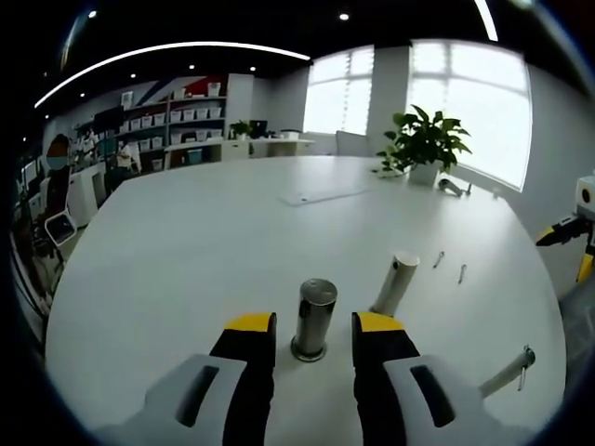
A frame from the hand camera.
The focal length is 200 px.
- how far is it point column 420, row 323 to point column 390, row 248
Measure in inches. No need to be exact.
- 5 inches.
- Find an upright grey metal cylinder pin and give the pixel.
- column 316, row 307
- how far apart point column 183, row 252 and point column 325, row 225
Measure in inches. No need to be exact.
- 8 inches.
